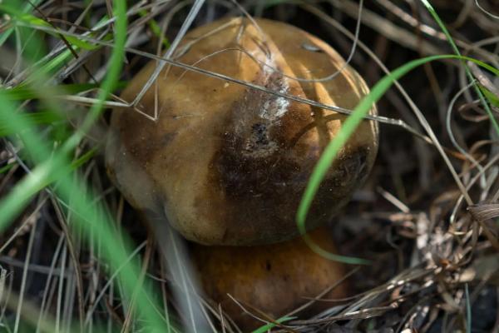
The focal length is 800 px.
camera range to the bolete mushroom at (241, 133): 226 millimeters
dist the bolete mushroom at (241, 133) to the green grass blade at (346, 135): 45 millimeters
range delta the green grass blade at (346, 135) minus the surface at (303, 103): -40 millimeters
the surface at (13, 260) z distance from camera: 269 millimeters
